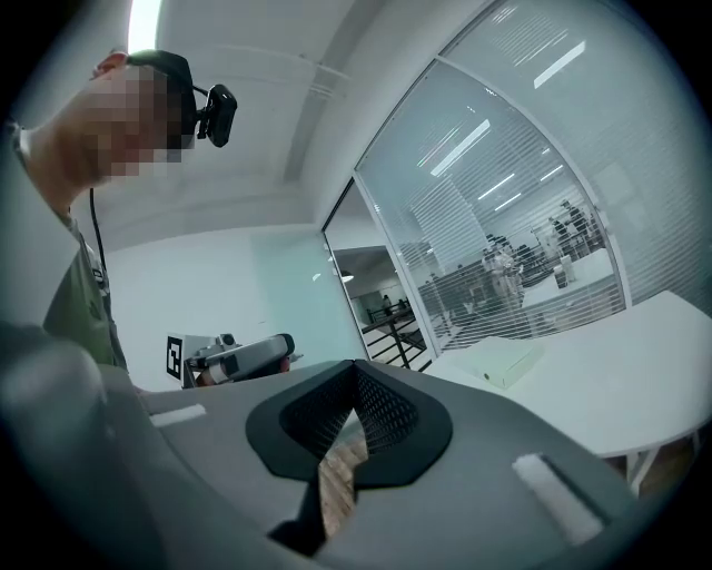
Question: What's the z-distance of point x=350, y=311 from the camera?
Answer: About 183.1 cm.

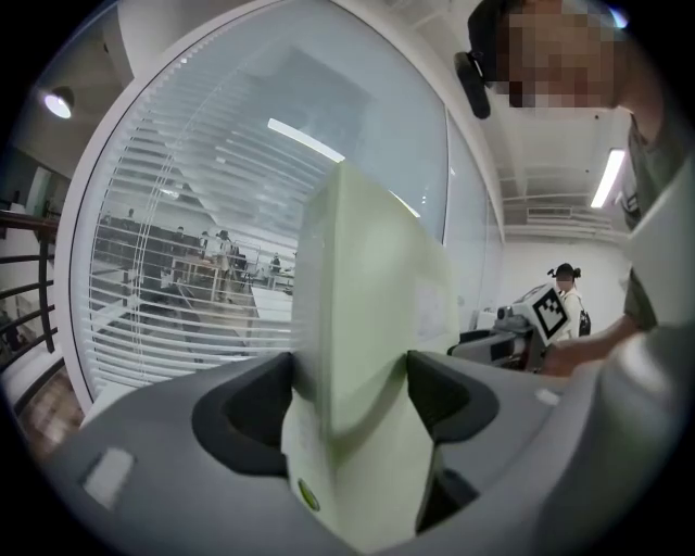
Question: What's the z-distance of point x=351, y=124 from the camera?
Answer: About 36.2 cm.

